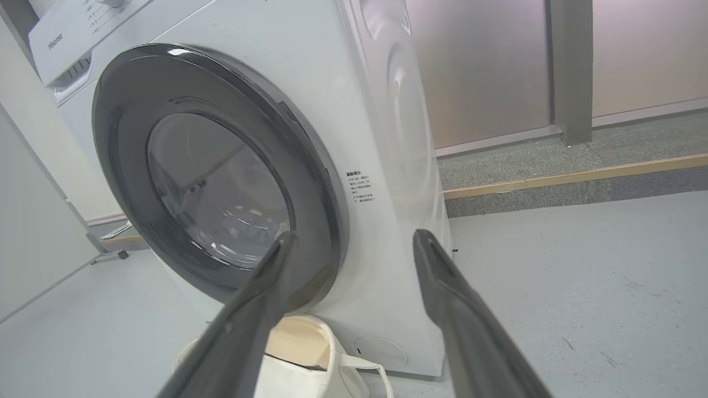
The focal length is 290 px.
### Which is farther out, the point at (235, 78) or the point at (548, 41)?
the point at (548, 41)

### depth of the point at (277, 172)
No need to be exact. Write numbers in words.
forty centimetres

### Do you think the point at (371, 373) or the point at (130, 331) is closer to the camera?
the point at (371, 373)

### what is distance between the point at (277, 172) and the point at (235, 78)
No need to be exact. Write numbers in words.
thirteen centimetres

